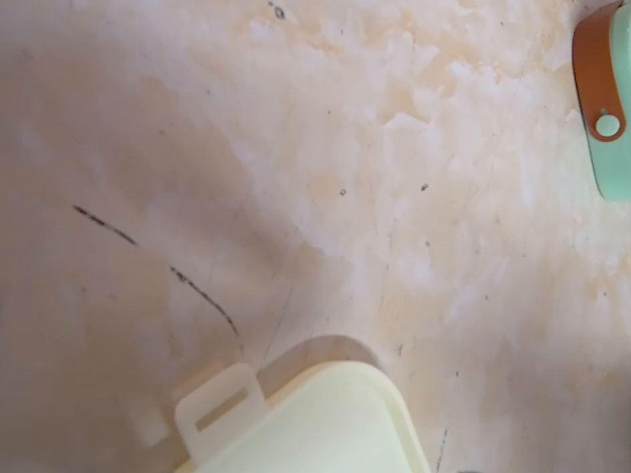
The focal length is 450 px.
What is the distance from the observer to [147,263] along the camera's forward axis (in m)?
0.101

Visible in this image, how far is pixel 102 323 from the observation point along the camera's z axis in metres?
0.095

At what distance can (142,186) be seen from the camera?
101mm

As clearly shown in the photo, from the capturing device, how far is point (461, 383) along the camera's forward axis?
17.6cm

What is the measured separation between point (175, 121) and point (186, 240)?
0.086 ft

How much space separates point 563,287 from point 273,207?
0.606 ft

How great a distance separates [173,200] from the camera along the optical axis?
0.105 meters

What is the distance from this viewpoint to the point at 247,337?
11.7cm

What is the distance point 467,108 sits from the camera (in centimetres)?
18.4

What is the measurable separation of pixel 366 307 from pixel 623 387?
0.243 meters

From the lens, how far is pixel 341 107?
0.460 ft

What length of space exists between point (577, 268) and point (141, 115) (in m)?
0.240

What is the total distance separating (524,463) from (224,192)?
186 mm

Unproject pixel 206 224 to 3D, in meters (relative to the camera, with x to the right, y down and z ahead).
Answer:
(-0.026, -0.003, 0.110)

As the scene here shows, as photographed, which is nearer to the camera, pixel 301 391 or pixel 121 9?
pixel 121 9

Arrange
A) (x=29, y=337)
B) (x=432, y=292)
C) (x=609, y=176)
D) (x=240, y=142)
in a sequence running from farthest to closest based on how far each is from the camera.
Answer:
(x=609, y=176) > (x=432, y=292) > (x=240, y=142) > (x=29, y=337)

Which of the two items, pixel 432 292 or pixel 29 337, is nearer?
pixel 29 337

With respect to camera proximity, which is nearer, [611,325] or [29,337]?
[29,337]

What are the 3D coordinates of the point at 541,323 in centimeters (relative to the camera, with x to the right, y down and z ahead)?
(11.0, 4.0, 21.9)

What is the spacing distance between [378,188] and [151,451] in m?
0.097

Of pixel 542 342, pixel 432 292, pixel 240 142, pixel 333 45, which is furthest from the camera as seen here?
pixel 542 342

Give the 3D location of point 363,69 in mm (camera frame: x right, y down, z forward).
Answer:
(16, -50, 147)

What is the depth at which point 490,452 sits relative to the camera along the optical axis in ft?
0.617
